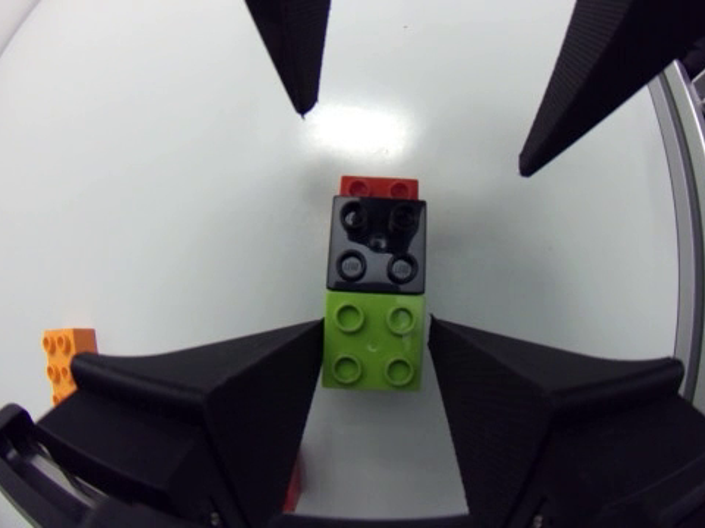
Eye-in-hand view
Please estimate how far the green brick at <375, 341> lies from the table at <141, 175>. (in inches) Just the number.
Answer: 6.2
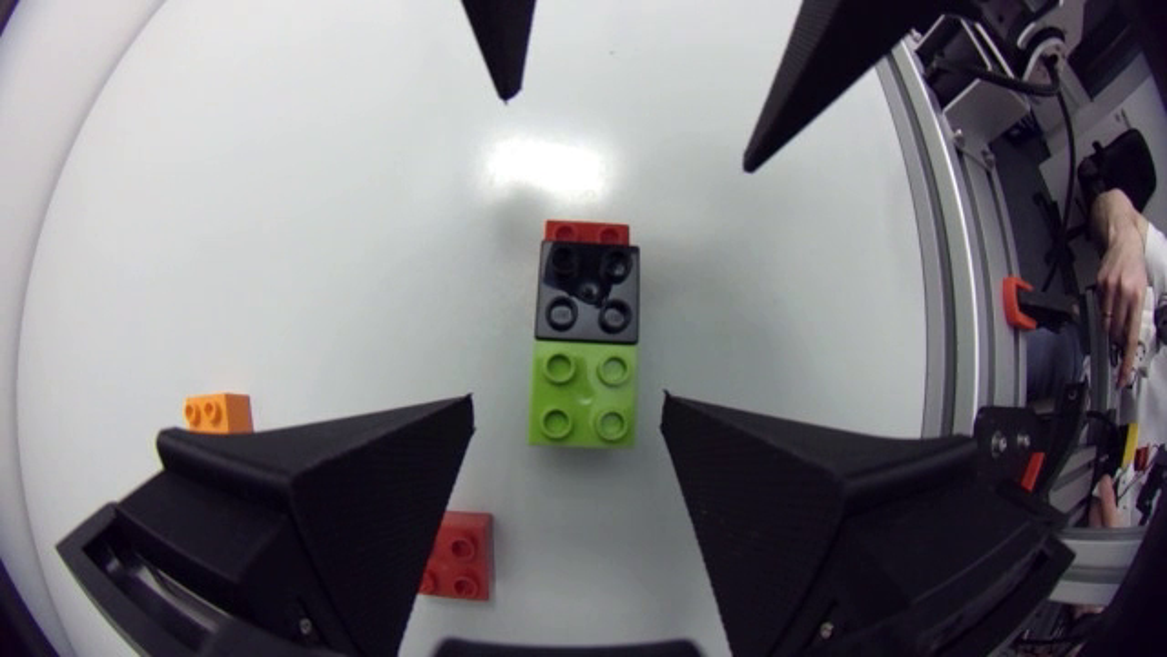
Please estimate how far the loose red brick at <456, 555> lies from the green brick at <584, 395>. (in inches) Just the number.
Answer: 3.0
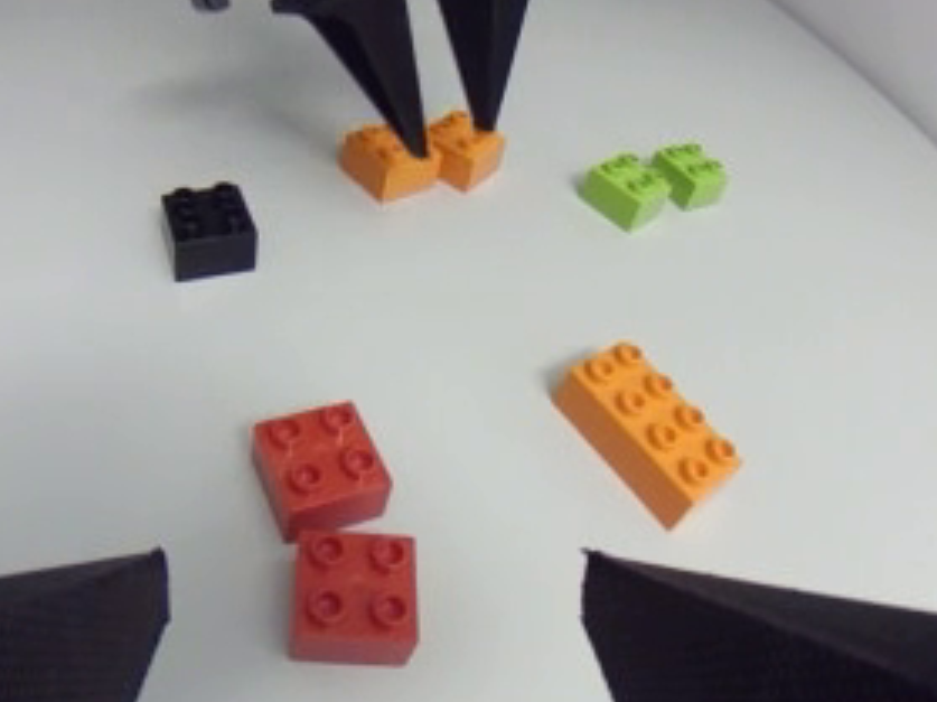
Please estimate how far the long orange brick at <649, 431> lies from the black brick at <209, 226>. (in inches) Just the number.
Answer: 6.7
